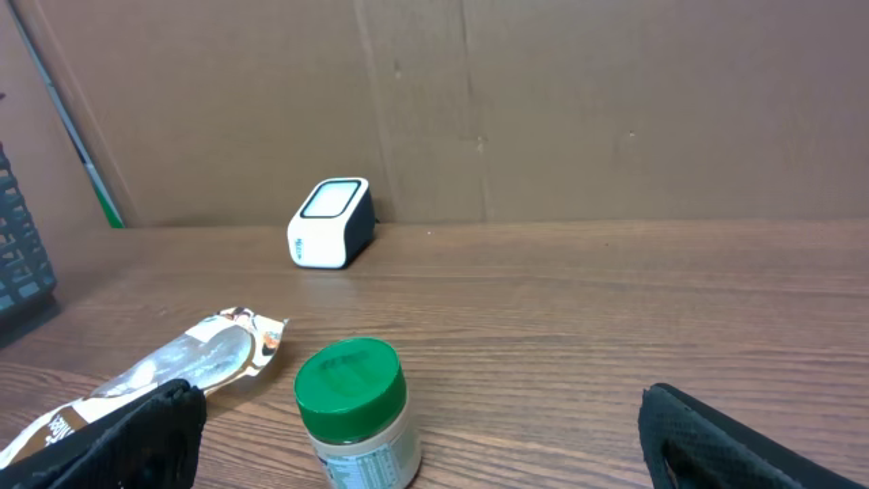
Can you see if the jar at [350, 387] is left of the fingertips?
yes

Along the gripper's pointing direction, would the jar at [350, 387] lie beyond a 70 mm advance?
yes

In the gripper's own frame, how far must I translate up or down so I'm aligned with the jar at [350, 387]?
111 mm down

